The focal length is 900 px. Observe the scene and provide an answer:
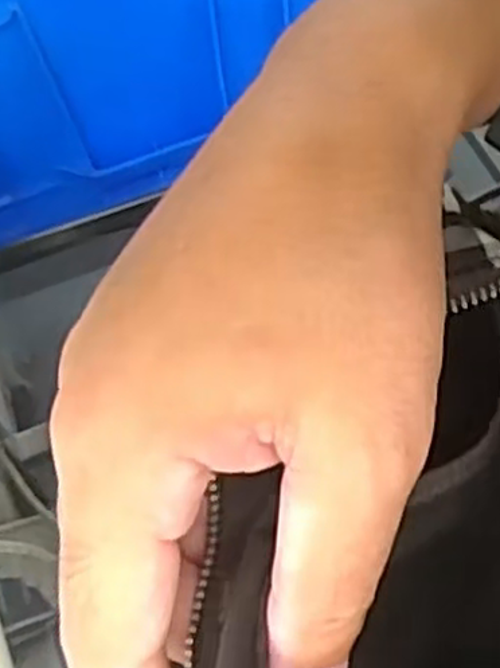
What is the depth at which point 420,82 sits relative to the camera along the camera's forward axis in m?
0.180

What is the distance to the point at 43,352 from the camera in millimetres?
1159

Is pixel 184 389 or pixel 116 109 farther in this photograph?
pixel 116 109

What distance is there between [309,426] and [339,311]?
0.91 inches

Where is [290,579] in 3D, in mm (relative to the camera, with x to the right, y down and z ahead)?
(9, 48, 187)

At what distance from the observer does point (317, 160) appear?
0.170m

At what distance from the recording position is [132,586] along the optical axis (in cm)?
17.6

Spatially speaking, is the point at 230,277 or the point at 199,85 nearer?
the point at 230,277

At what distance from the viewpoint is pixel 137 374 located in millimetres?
165

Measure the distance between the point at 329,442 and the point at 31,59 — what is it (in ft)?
1.475

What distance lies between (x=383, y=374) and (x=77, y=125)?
1.573ft

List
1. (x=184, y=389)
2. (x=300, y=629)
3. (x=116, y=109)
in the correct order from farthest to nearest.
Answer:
(x=116, y=109) → (x=300, y=629) → (x=184, y=389)

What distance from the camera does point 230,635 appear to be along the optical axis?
0.626 ft

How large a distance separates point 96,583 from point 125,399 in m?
0.035

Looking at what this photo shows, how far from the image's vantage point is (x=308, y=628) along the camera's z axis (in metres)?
0.189

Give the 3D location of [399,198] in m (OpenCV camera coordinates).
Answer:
(0.029, -0.026, 0.171)

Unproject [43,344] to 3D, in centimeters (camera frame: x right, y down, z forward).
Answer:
(-25.8, 1.0, 116.8)

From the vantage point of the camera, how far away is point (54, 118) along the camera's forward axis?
1.950ft

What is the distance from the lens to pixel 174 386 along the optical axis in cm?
16.5

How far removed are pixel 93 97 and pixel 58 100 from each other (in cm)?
2.3

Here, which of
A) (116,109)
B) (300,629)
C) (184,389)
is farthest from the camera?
(116,109)

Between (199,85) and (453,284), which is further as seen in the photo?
(199,85)
